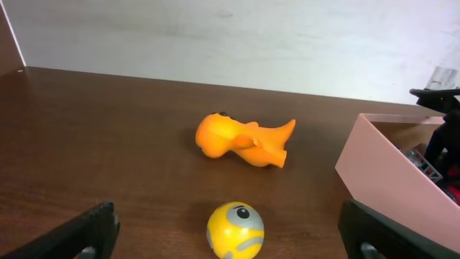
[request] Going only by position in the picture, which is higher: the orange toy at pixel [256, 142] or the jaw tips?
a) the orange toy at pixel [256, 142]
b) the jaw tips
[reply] a)
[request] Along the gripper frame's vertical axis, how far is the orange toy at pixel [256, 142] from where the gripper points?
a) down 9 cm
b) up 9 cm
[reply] a)
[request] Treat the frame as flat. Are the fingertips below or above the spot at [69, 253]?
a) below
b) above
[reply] b)
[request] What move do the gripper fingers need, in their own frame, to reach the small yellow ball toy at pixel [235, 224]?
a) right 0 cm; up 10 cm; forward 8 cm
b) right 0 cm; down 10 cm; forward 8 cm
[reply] b)
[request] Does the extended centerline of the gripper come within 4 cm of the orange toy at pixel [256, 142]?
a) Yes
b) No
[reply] b)
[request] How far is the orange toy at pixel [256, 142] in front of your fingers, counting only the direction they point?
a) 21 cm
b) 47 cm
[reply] a)
